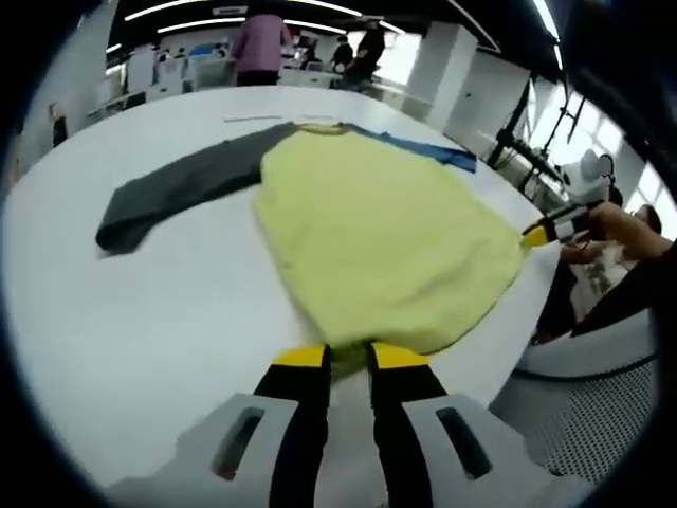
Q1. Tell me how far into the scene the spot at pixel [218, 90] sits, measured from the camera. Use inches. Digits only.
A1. 25.0

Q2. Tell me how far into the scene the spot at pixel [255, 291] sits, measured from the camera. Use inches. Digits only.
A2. 5.6

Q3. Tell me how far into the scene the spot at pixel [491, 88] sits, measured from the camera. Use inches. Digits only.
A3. 122.0

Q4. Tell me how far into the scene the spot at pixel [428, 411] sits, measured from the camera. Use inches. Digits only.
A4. 2.1

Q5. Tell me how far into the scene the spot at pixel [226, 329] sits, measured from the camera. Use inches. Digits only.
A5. 4.6

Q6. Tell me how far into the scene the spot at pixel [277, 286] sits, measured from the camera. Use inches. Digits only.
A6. 5.9

